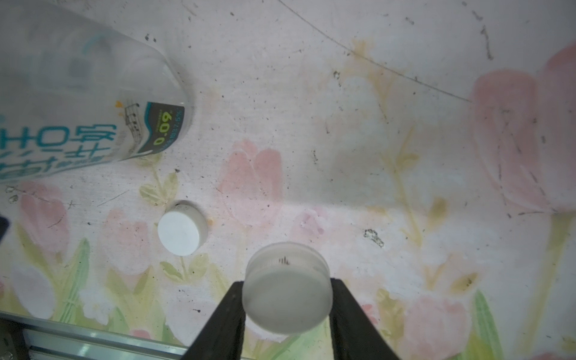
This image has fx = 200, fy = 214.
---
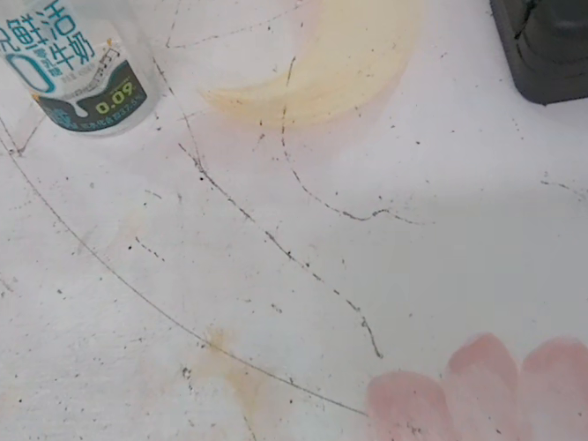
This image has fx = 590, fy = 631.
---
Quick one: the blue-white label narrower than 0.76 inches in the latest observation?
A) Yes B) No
B
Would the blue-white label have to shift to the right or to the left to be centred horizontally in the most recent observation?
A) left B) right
B
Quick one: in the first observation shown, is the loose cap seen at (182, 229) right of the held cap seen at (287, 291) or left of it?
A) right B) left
B
